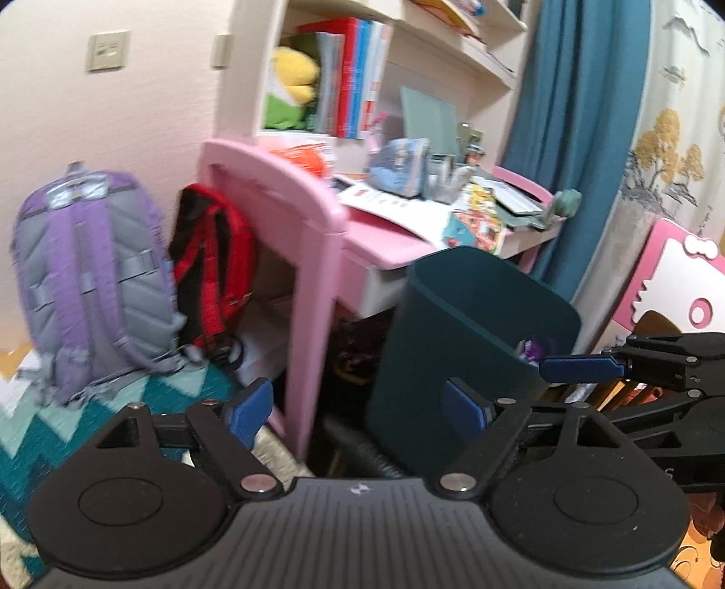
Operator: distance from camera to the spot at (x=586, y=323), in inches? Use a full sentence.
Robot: From where the picture was taken, the spot at (x=586, y=323) is about 44.4 in away.
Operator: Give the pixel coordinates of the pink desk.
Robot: (x=390, y=245)
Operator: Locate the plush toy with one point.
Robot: (x=290, y=86)
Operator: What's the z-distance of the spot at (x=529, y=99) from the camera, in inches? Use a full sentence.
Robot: Seen from the camera, the spot at (x=529, y=99) lies at a depth of 41.3 in.
